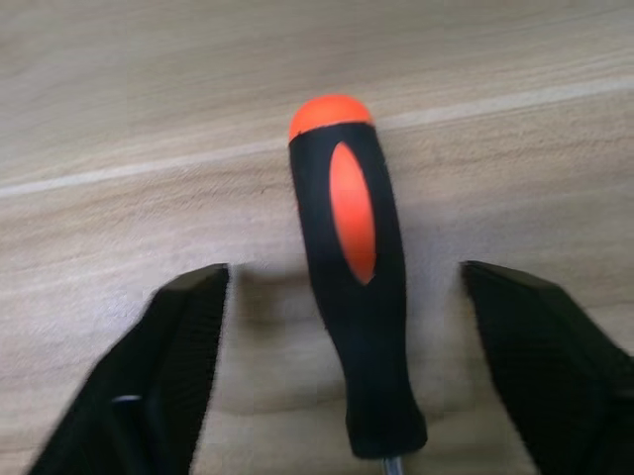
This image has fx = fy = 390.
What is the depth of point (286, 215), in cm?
11.6
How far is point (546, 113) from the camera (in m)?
0.112
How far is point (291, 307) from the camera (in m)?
0.112
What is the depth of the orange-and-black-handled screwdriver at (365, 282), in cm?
9.9
